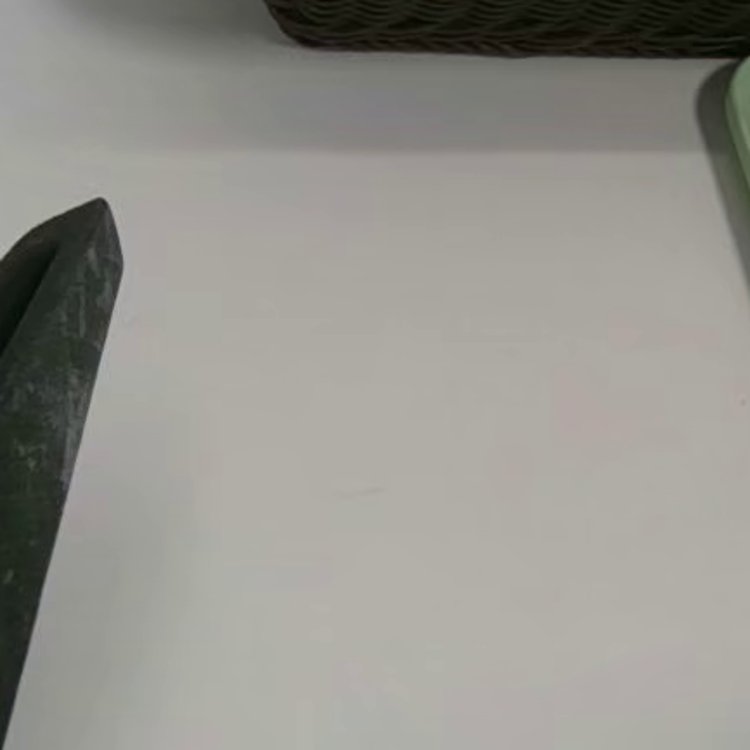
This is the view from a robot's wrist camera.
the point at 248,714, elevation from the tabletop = 0.0 centimeters
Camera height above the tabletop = 30.8 centimeters
